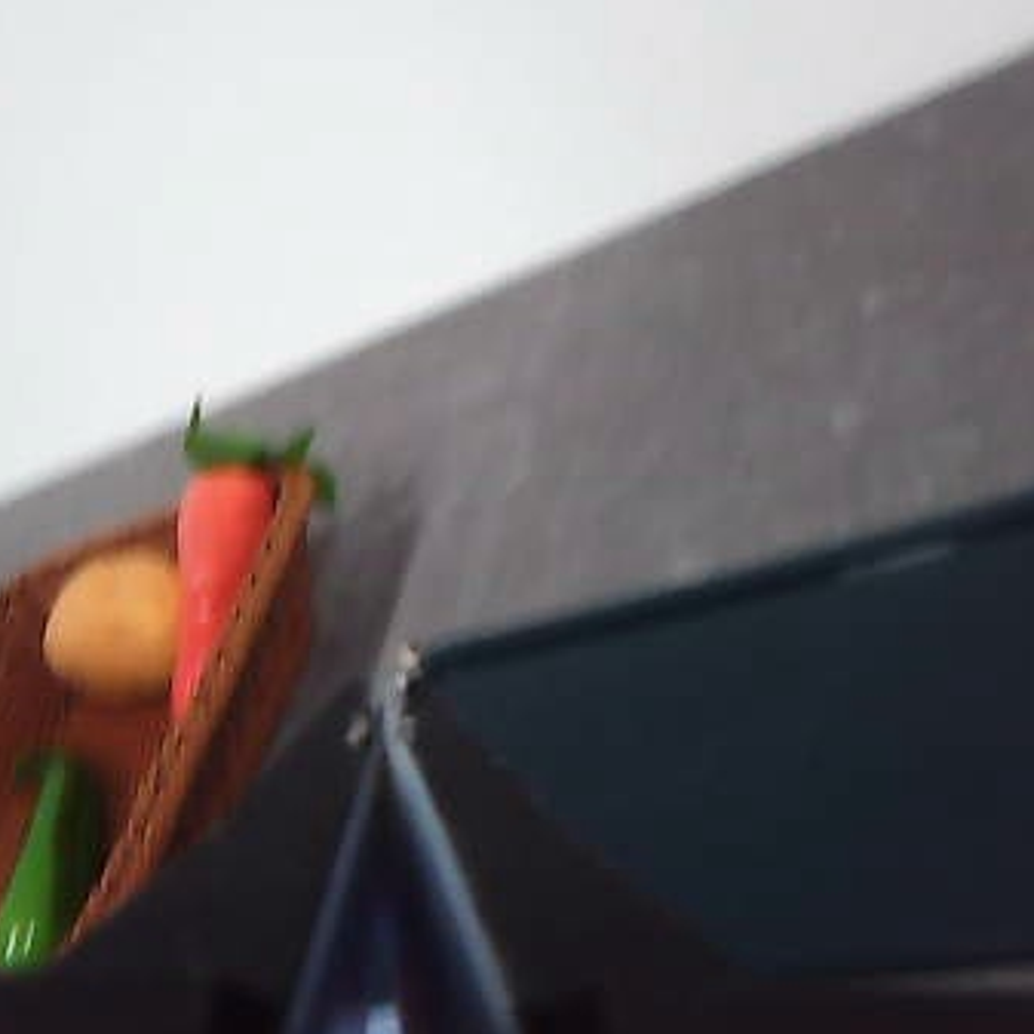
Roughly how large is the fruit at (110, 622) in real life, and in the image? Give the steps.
Real size ≈ 6.2 cm
Edges: (110, 553), (110, 698)
Size in the image = 698 − 553 = 145 px
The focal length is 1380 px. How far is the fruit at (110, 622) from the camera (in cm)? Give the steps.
Depth = focal length × real size / size in the image = 1380 × 6.2 / 145 = 59.0 cm
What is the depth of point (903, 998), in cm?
5.8
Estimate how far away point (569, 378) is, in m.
0.673
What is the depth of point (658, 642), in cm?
47.7
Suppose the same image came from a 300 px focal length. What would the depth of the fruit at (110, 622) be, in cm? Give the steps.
Depth = focal length × real size / size in the image = 300 × 6.2 / 145 = 12.8 cm
